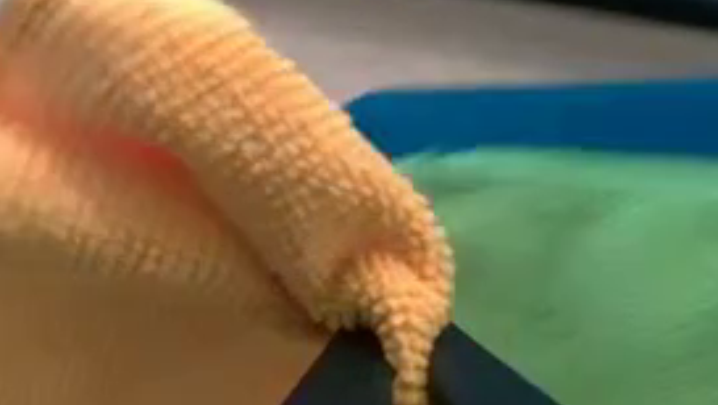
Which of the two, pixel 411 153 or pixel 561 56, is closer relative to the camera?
pixel 411 153

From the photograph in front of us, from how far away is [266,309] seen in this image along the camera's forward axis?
3.98 inches

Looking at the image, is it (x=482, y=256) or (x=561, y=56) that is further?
(x=561, y=56)

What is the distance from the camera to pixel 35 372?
11.0cm

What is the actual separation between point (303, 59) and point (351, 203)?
202 mm

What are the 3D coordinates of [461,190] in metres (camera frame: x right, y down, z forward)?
(0.021, -0.002, 0.182)

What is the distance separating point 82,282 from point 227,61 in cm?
3.3

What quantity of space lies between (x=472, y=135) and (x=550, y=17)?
11.0 cm

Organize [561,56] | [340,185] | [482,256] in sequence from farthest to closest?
[561,56] > [482,256] > [340,185]

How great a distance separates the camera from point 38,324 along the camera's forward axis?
0.353 feet

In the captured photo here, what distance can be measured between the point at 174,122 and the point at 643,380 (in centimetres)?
10.7

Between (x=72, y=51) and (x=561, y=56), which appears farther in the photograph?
(x=561, y=56)

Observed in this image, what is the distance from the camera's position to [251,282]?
0.330 ft

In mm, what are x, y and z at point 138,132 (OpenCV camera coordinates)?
(-26, -8, 100)

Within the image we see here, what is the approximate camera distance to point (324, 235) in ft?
0.312

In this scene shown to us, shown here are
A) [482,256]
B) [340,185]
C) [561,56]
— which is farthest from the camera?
[561,56]

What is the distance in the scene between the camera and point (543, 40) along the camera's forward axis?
11.10 inches

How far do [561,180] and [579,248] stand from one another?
1.6 cm

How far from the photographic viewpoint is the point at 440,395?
0.082m

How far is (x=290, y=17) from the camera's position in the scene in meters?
0.298

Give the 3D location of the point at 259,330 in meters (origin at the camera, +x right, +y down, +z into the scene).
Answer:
(-0.012, 0.015, 0.102)

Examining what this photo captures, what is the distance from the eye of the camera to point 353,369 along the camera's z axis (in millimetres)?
86

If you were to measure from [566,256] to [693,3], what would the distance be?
138 mm
